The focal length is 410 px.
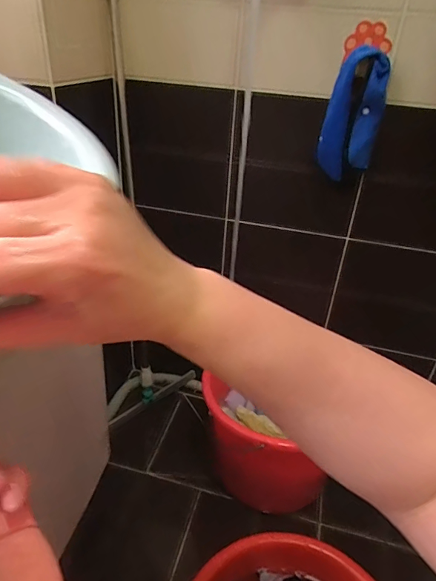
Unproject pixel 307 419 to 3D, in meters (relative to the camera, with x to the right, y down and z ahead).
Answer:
(0.054, 0.078, 0.250)

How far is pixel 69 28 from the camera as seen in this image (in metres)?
0.752

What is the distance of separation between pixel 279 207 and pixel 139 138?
1.323 feet

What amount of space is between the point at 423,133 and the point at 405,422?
886 millimetres

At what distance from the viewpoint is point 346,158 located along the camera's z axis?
0.868 meters

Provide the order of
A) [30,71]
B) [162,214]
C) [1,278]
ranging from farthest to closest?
[162,214] > [30,71] > [1,278]

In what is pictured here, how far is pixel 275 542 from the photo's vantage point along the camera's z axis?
2.203 ft

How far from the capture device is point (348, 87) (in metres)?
0.797

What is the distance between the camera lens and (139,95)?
1020 millimetres

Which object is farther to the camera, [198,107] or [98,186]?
[198,107]

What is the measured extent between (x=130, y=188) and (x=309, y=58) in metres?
0.489

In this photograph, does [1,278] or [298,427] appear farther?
[298,427]

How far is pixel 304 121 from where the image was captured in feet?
2.911

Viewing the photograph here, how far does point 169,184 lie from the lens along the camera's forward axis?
3.595 ft

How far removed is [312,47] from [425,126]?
1.032ft

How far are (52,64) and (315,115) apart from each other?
1.697ft

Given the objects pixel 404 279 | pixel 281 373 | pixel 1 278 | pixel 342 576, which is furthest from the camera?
pixel 404 279

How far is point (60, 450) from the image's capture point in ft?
2.653

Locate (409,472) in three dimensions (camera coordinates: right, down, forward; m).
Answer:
(0.119, 0.113, 0.257)

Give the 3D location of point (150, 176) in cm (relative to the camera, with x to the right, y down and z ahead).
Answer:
(-18.1, -30.8, 111.0)

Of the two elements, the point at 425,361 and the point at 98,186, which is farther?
the point at 425,361

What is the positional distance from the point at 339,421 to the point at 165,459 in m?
0.983

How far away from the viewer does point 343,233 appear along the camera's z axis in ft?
3.211
